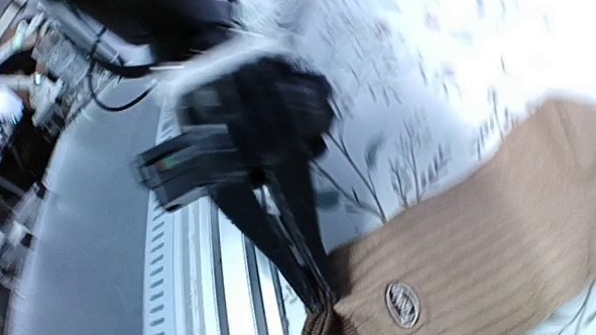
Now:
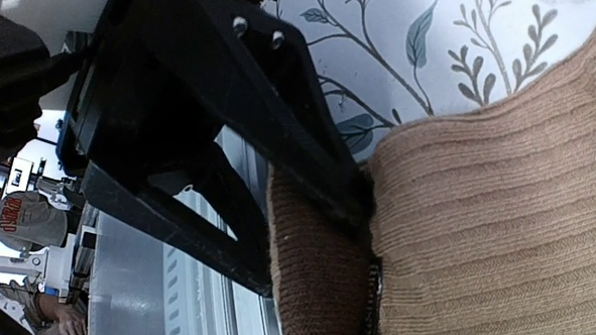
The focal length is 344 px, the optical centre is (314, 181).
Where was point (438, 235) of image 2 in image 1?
[373, 255]
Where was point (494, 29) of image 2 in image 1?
[417, 159]
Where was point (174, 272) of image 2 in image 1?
[158, 274]
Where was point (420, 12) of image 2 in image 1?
[378, 138]
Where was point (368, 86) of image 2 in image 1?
[340, 174]
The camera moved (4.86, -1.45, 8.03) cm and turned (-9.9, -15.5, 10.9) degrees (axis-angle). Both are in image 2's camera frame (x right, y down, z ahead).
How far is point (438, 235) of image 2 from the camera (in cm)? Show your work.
Same point in image 1: (373, 255)
Lens distortion: too large to triangulate
Depth ≈ 7.9 cm
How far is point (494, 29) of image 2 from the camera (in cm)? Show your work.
Same point in image 1: (417, 159)
Lens distortion: too large to triangulate
Depth ≈ 8.7 cm
